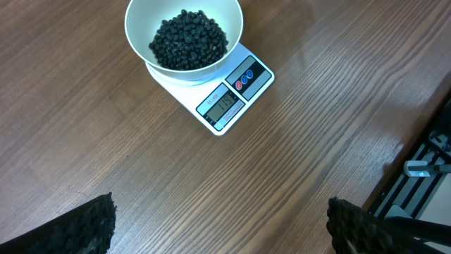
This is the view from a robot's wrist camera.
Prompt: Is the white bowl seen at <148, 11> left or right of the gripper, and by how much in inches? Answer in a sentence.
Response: Taken left-right from the claw, the white bowl seen at <148, 11> is located 4.8 inches left.

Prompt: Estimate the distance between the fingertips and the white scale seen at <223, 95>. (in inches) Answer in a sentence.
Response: The separation between the fingertips and the white scale seen at <223, 95> measures 11.8 inches.

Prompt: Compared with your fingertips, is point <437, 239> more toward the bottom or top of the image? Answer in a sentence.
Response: Point <437, 239> is nearer the bottom of the image than the fingertips.

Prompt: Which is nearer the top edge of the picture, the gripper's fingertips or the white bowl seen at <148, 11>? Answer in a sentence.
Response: The white bowl seen at <148, 11> is closer to the top edge than the gripper's fingertips.

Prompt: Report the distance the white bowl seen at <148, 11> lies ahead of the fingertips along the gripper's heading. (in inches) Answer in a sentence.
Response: The white bowl seen at <148, 11> lies ahead of the gripper tips, along the gripper axis, by 12.8 inches.

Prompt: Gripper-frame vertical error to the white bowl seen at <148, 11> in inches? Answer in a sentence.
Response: To bring the jaws onto the white bowl seen at <148, 11> vertically in the wrist view, the gripper should travel 3.1 inches up.

